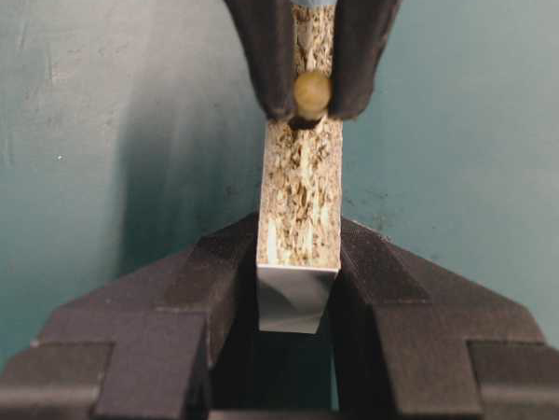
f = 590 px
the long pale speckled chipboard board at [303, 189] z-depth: 115 mm
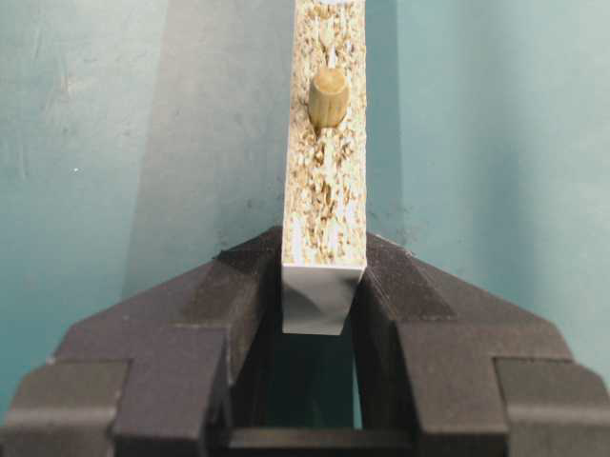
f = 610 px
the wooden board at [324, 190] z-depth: 116 mm
